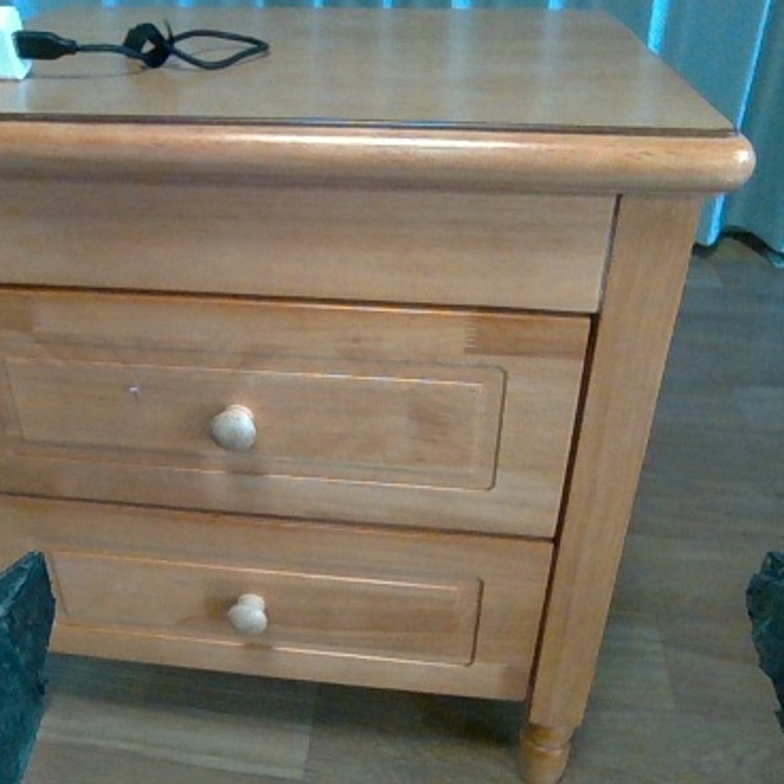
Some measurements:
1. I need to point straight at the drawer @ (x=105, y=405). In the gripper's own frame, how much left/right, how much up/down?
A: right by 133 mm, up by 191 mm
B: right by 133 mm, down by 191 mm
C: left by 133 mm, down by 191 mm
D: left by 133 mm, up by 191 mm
C: left by 133 mm, down by 191 mm
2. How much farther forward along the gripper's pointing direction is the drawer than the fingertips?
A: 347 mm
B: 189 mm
A: 347 mm
